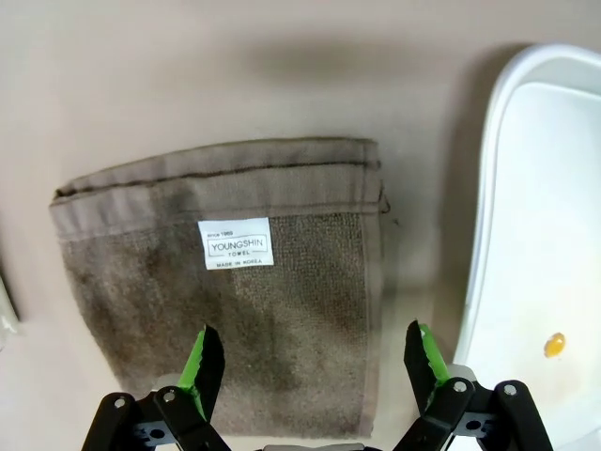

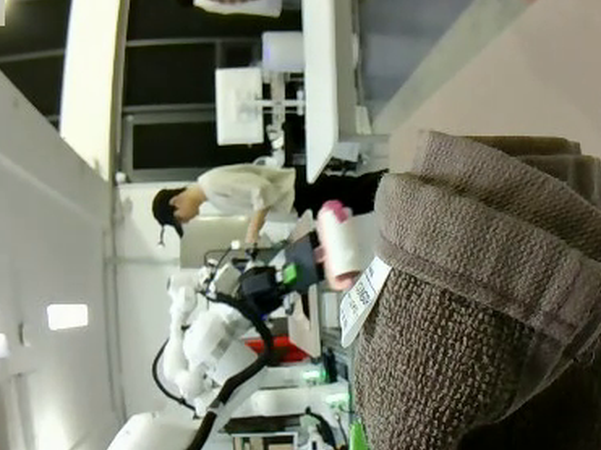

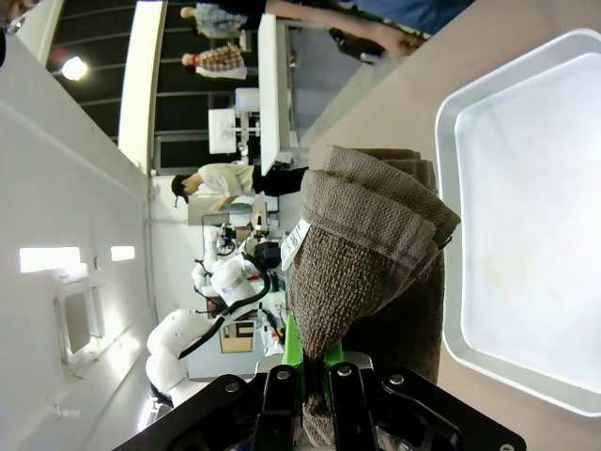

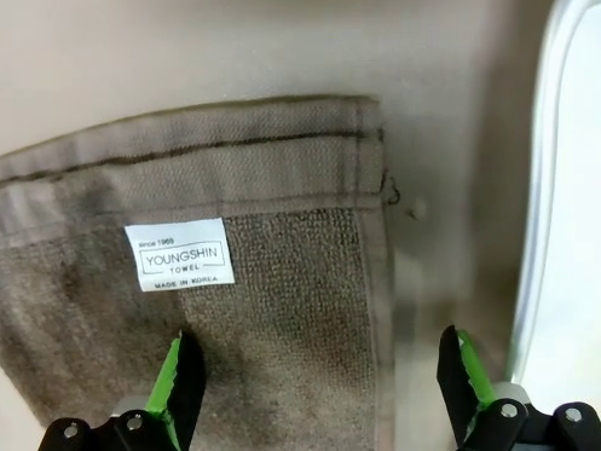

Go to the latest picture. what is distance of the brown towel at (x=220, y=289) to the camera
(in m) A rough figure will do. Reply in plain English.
The estimated depth of the brown towel at (x=220, y=289) from the camera is 0.14 metres.
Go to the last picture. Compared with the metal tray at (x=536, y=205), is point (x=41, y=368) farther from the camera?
yep
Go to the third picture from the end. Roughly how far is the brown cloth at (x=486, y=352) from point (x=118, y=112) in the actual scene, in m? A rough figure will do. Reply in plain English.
The vector from the brown cloth at (x=486, y=352) to point (x=118, y=112) has a length of 5.89 metres.
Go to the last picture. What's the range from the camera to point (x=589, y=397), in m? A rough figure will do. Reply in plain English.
Point (x=589, y=397) appears at a camera distance of 0.17 metres.
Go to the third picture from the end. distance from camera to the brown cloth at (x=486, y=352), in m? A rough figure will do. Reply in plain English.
The distance between the lens and the brown cloth at (x=486, y=352) is 0.11 metres.
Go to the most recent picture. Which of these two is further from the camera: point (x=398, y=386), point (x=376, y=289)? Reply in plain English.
For point (x=398, y=386) versus point (x=376, y=289), the deeper object is point (x=398, y=386).
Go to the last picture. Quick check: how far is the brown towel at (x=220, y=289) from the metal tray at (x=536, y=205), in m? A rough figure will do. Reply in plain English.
The direct distance between the brown towel at (x=220, y=289) and the metal tray at (x=536, y=205) works out to 0.10 metres.
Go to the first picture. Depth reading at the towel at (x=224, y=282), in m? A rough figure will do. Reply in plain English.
Measured from the camera, the towel at (x=224, y=282) is 0.15 metres away.
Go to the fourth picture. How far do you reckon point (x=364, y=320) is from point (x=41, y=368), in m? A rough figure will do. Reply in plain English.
From point (x=364, y=320) to point (x=41, y=368) it is 0.13 metres.
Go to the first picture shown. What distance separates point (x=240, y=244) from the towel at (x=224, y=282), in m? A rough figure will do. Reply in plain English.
The distance of point (x=240, y=244) from the towel at (x=224, y=282) is about 0.02 metres.
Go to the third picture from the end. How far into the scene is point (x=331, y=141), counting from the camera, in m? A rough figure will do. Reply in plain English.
In camera coordinates, point (x=331, y=141) has a depth of 1.96 metres.
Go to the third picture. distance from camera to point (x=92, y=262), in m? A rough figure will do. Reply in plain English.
From where the picture was taken, point (x=92, y=262) is about 3.05 metres away.
